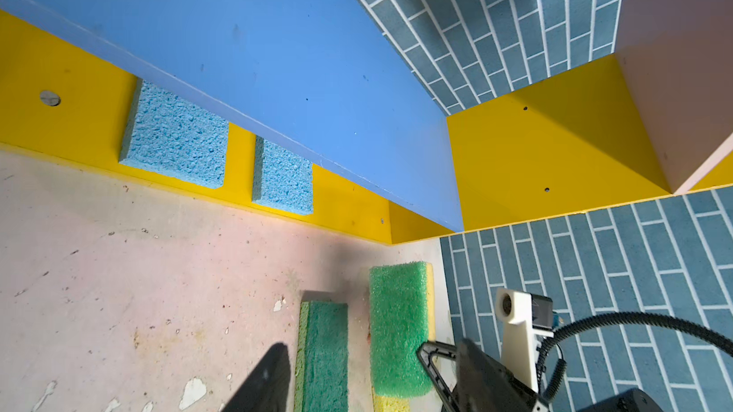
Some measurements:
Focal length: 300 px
The estimated width of the green-backed sponge @ 401,284 is 7 centimeters.
